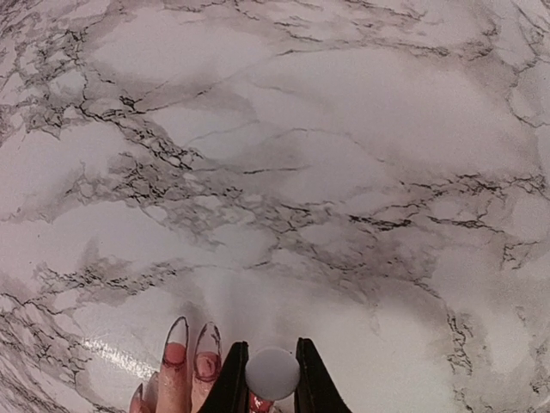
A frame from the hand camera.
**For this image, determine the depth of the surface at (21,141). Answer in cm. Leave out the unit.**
17.4

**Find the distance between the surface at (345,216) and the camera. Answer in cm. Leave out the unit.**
13.6

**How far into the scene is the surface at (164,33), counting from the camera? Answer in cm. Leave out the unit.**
16.1

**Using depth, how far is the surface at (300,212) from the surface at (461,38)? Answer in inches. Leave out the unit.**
5.7

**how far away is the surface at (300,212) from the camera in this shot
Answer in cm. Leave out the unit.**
13.9

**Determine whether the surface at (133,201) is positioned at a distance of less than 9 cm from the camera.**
nope

